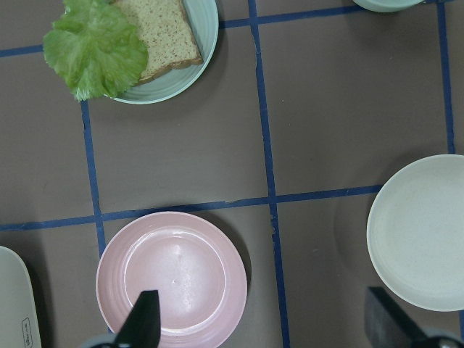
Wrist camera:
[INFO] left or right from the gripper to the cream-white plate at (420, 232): right
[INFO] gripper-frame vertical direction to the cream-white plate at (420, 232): down
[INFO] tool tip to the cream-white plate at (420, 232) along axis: 28.7 centimeters
